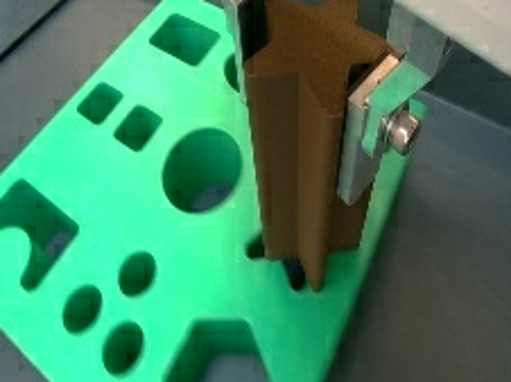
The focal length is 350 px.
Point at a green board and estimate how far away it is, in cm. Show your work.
Position in the image: (132, 267)
Opposite edges: (43, 133), (327, 367)
Size in pixels = √((327 - 43)² + (367 - 133)²) = 368 px
Real size ≈ 22.7 cm
Depth = focal length · real size / size in pixels = 350 · 22.7 / 368 = 21.6 cm
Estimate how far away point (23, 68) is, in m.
0.358
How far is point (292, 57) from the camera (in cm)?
11.9
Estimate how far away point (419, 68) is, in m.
0.096
